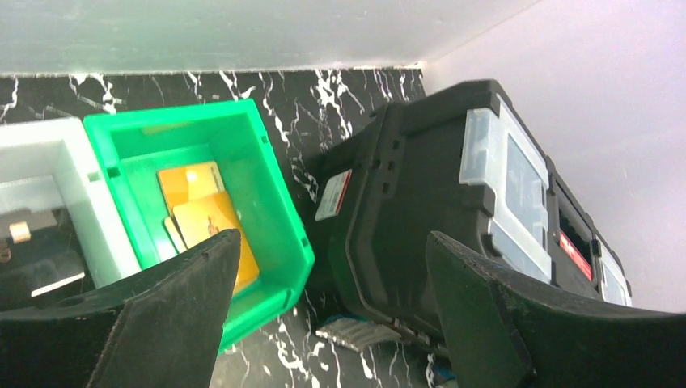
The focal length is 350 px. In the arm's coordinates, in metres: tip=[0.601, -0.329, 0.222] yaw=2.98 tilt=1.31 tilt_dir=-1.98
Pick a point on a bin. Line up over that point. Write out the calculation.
Bin: pixel (51, 177)
Where the gripper would land: (175, 275)
Gap right in the picture: about -0.095 m
Gap up in the picture: about 0.061 m
Picture right, in the arm's axes = (cos(yaw), sin(yaw)) = (cos(2.98), sin(2.98)) = (-0.987, 0.161)
Picture up, in the arm's axes = (-sin(yaw), cos(yaw)) = (-0.161, -0.987)
Move = gap right * picture right + gap up * picture up = -0.095 * (-0.987, 0.161) + 0.061 * (-0.161, -0.987) = (0.084, -0.076) m
New position = tip + move = (0.601, -0.329) + (0.084, -0.076) = (0.685, -0.405) m
Distance to move = sqrt(0.084^2 + (-0.076)^2) = 0.113 m
Lined up before the move (within 0.02 m)? 0.113 >= 0.02, so no
